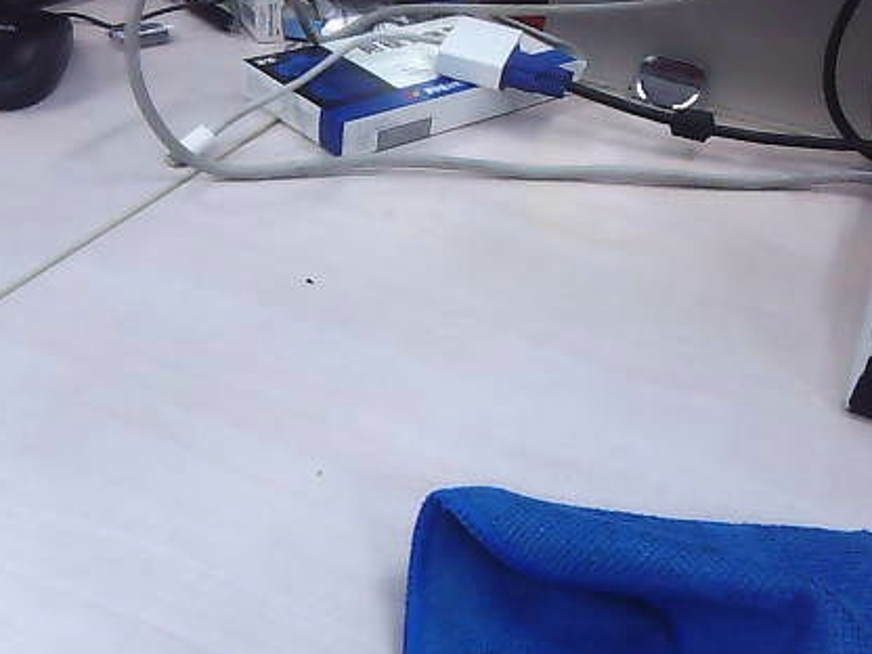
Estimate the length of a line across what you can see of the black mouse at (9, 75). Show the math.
Real size ≈ 5.6 cm
Edges: (9, 13), (9, 110)
Size in pixels = 110 − 13 = 97 px
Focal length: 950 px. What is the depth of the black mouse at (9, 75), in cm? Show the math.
Depth = focal length × real size ÷ size in pixels = 950 × 5.6 ÷ 97 = 54.8 cm
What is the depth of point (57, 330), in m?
0.376
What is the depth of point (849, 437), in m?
0.367
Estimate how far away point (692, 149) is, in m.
0.559
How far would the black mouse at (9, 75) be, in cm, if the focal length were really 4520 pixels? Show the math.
Depth = focal length × real size ÷ size in pixels = 4520 × 5.6 ÷ 97 = 260.9 cm
